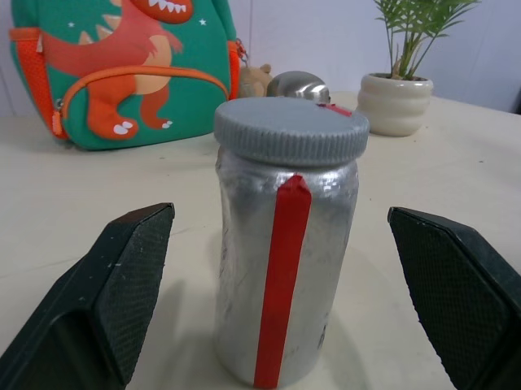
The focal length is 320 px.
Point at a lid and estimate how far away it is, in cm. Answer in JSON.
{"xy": [291, 127], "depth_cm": 7.9}
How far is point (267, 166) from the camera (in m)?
0.086
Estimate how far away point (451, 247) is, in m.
0.072
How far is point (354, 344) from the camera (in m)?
0.163
